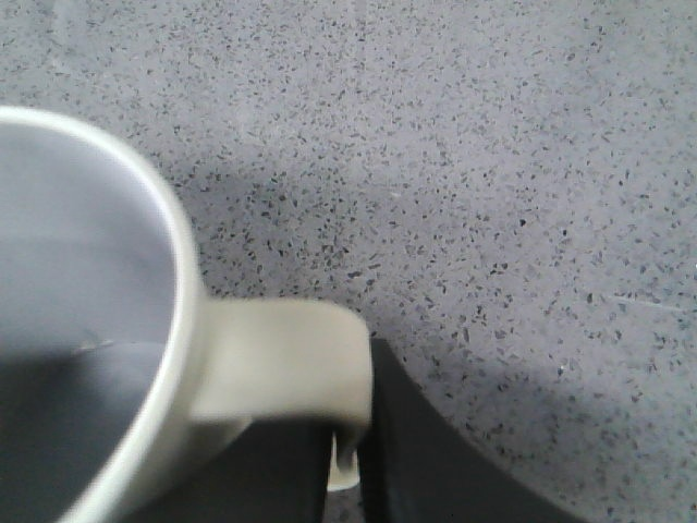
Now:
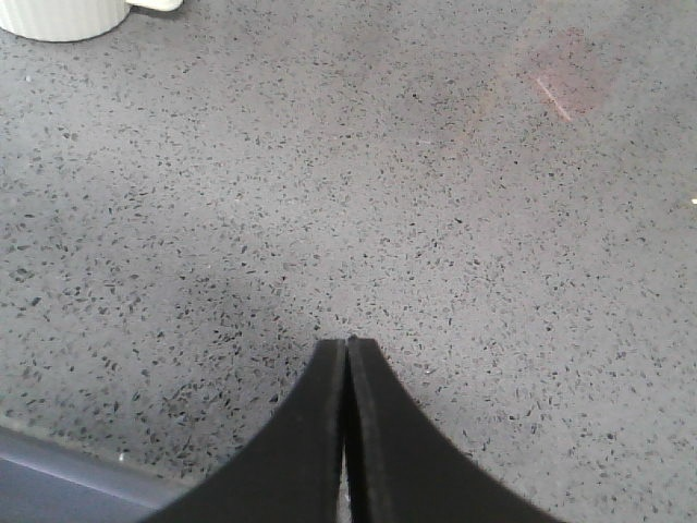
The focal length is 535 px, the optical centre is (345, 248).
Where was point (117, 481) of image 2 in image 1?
out of view
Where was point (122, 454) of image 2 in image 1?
out of view
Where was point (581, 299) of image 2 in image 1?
out of view
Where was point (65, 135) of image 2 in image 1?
out of view
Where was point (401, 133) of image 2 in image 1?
out of view
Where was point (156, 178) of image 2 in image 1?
out of view
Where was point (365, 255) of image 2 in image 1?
out of view
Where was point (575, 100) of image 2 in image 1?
out of view
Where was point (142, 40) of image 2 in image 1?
out of view
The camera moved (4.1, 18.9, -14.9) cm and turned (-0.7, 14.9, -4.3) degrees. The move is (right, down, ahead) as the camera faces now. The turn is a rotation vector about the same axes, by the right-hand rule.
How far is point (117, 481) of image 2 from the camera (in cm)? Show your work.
Match in image 1: out of view, so can't triangulate
Depth: about 18.6 cm
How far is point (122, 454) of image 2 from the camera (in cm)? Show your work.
Match in image 1: out of view, so can't triangulate
Depth: about 19.0 cm
